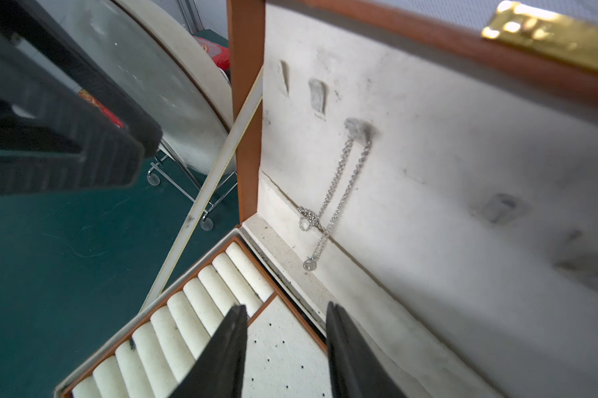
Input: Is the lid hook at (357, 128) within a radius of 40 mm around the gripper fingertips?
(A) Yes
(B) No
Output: (B)
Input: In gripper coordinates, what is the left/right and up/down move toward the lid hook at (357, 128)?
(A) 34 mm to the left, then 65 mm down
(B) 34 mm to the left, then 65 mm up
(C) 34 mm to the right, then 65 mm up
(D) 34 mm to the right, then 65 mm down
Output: (C)
